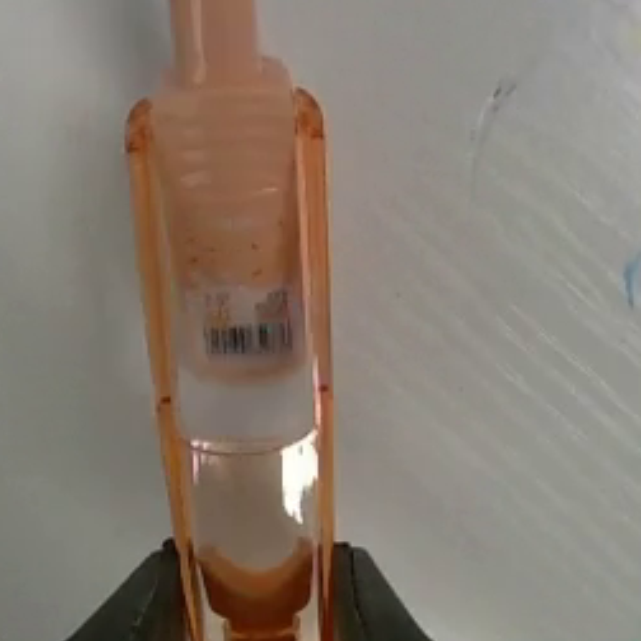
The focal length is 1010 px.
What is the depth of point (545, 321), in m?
0.163
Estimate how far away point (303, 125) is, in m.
0.134
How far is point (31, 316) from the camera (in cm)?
16.8
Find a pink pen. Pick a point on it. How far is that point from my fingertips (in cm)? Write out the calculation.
Where the fingertips would meet: at (262, 572), depth ≈ 14.9 cm
Pink pen: at (227, 143), depth ≈ 13.1 cm
Ahead = object depth − fingertip depth = 13.1 − 14.9 = -1.8 cm
Right of the fingertips ≈ -0.4 cm
Down from the fingertips ≈ -5.8 cm
Distance = √(ahead² + right² + down²) = √((-1.8)² + (-0.4)² + (-5.8)²) = 6.1 cm
